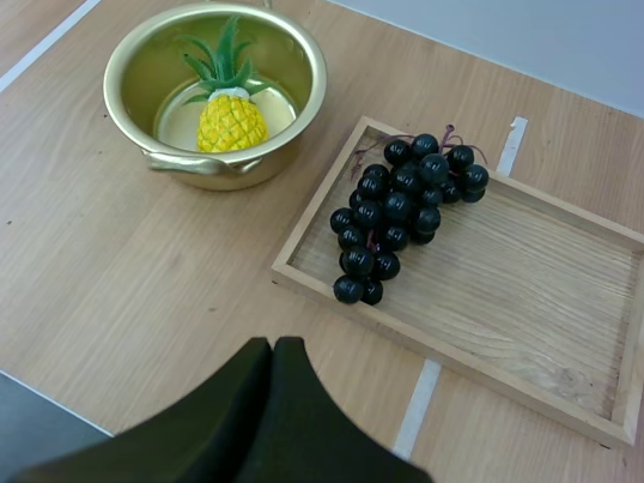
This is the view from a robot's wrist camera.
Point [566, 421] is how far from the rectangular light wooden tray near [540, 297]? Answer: 8.7 cm
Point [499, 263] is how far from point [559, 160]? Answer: 13.2 cm
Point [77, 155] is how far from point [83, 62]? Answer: 11.1 cm
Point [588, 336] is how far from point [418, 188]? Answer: 16.5 cm
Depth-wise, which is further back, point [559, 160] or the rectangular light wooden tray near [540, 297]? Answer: point [559, 160]
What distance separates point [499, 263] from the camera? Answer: 35.9 cm
